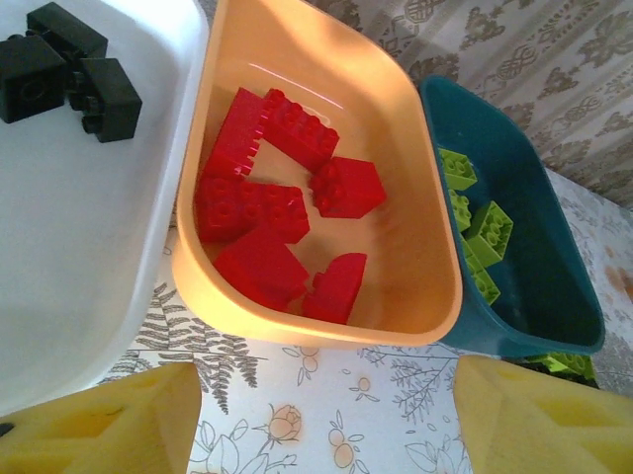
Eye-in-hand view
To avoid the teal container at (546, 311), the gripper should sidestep left.
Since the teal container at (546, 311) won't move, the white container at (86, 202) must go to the right in the image to meet it.
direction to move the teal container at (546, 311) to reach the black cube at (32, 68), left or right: left
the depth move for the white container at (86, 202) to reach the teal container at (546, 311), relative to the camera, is farther
